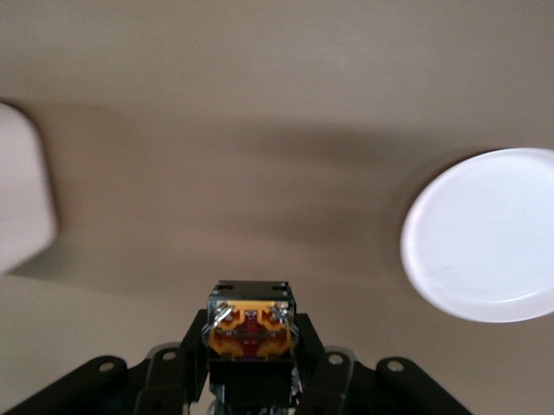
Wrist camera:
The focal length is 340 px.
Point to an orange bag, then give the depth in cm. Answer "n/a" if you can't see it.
n/a

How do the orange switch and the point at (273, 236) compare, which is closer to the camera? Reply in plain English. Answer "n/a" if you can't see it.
Between the point at (273, 236) and the orange switch, the nearer to the camera turns out to be the orange switch.

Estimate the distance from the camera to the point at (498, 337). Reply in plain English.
The range from the camera to the point at (498, 337) is 37.4 cm.

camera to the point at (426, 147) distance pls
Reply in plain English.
From where the picture was taken, the point at (426, 147) is about 32.5 cm away.

